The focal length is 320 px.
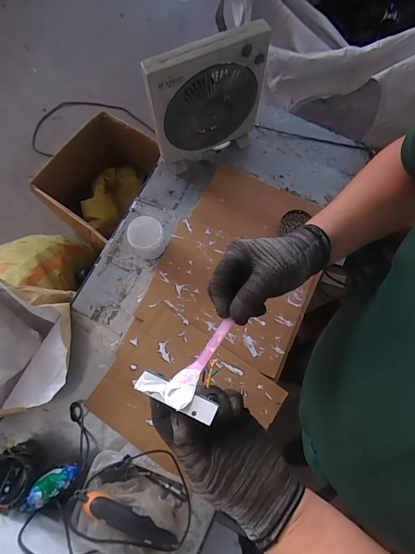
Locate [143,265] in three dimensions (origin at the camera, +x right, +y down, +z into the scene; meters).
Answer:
(-0.190, -0.034, 0.959)

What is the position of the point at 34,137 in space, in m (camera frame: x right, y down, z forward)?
(-0.909, -0.731, 1.696)

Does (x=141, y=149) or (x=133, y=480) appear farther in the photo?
(x=141, y=149)

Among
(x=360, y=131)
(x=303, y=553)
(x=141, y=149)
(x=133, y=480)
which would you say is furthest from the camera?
(x=141, y=149)

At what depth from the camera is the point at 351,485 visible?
1.106 feet

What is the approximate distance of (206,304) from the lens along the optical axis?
2.995ft

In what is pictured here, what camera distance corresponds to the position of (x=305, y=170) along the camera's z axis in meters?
1.029

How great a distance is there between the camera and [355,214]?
0.400 metres

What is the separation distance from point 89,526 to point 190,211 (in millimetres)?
823

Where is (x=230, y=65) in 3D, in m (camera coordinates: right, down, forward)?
(0.053, -0.494, 0.757)

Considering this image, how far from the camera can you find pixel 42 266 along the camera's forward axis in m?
1.175

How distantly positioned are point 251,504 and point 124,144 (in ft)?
4.211

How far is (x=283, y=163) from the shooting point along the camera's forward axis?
3.381ft

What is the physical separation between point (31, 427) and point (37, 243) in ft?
2.282

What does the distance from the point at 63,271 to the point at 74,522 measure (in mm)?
797

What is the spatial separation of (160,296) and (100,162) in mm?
740

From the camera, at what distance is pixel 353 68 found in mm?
1087

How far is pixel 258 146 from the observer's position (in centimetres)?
105.7

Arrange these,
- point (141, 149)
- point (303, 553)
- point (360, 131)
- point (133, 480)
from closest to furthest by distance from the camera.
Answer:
point (303, 553) < point (133, 480) < point (360, 131) < point (141, 149)

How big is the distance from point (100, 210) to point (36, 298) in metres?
0.537

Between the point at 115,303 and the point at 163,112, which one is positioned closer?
the point at 163,112

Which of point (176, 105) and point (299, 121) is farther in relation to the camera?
point (299, 121)

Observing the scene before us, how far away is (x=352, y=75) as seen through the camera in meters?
1.104
